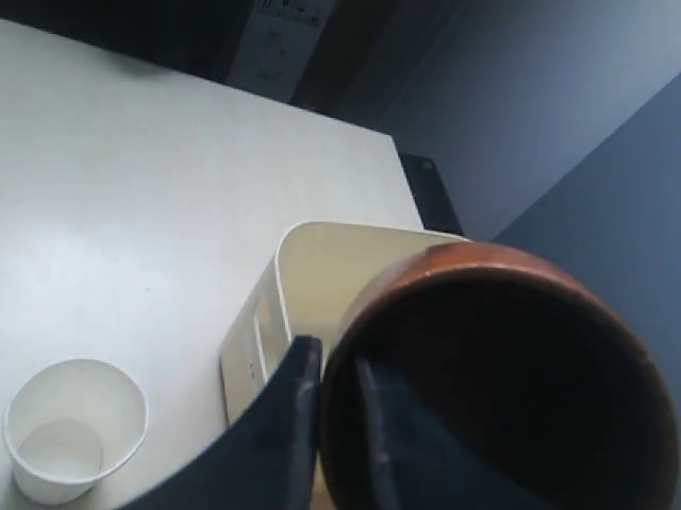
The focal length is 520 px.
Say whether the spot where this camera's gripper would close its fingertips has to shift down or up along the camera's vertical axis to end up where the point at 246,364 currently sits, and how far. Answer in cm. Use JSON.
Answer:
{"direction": "down", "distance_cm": 6.7}

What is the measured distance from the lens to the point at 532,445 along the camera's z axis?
133 millimetres

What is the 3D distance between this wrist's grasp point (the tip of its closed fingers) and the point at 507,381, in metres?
0.049

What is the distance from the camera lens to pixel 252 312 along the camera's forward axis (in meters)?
0.387

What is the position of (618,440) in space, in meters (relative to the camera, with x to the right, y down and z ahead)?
(0.060, 0.045, 0.113)

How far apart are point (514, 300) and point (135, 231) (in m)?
0.428

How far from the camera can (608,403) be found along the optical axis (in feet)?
0.383

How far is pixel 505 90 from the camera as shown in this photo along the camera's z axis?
1152mm

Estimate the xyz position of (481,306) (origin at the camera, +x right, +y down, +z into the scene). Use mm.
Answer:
(36, 19, 133)

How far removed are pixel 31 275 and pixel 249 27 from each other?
1089mm

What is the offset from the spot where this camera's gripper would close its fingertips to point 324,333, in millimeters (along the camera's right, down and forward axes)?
(-14, 68, 397)

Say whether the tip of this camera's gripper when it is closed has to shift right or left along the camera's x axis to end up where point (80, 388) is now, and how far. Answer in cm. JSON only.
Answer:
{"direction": "left", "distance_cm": 16.5}

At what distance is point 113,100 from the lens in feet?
1.886

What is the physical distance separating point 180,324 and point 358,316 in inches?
15.06

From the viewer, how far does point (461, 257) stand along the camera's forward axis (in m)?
0.106

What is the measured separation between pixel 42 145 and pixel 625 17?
0.935 m

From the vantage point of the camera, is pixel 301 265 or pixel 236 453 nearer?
pixel 236 453

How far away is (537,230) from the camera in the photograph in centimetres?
102.3

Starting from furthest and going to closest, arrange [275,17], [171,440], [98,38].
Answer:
1. [275,17]
2. [98,38]
3. [171,440]

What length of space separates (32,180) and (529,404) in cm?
47.2

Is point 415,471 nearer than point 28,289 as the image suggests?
Yes

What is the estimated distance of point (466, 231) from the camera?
1.199 meters

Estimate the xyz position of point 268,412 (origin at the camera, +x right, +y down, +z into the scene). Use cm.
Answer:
(-1.1, 2.8, 8.3)

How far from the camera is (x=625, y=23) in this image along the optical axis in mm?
922

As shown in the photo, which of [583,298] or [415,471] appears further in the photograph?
[583,298]

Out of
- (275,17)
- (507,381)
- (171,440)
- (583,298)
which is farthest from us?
(275,17)

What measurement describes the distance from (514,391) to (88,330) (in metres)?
0.369
